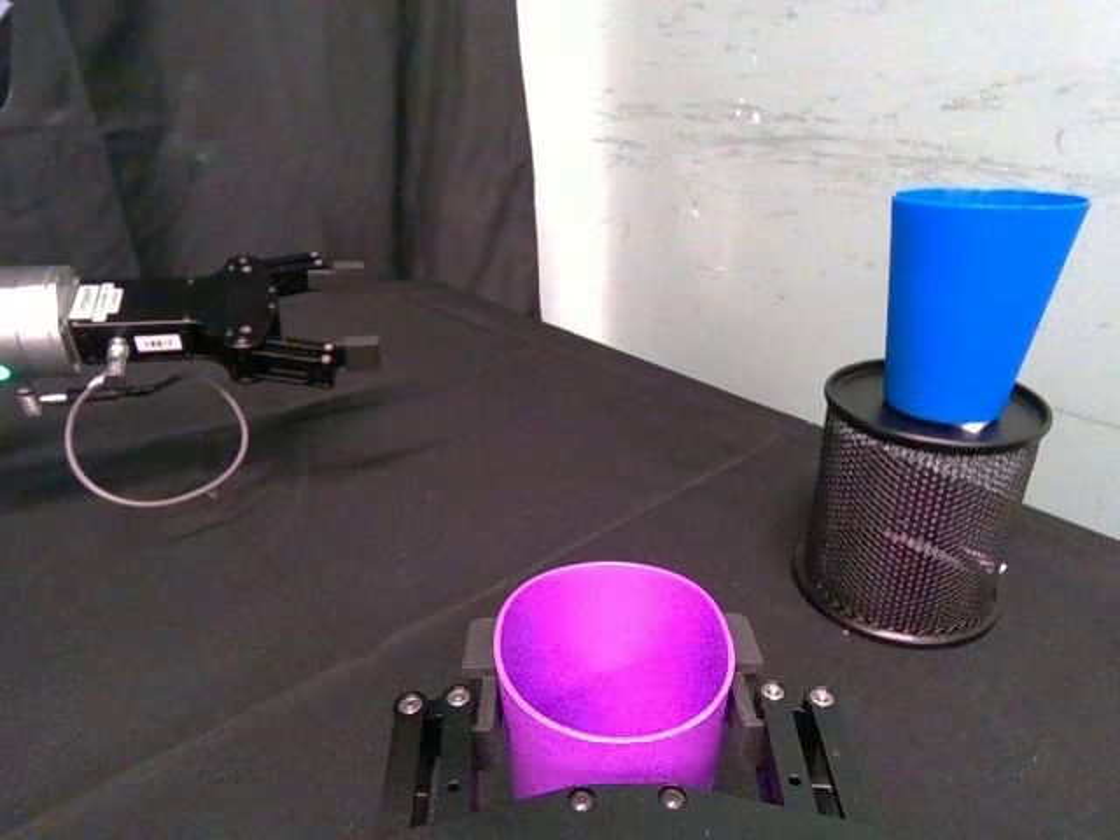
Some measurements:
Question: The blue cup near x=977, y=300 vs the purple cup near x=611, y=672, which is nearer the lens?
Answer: purple cup

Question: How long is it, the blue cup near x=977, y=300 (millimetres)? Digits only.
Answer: 96

